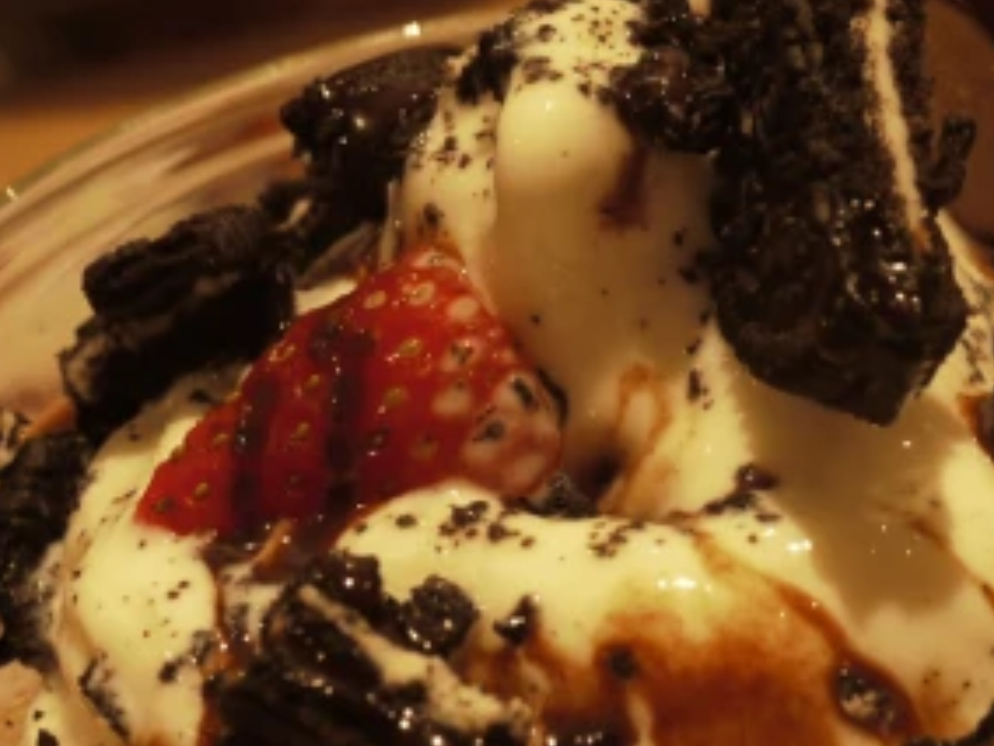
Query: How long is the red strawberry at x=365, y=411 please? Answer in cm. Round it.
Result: 3
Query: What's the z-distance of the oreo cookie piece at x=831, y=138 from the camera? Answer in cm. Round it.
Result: 23
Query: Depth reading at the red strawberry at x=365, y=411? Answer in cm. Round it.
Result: 24
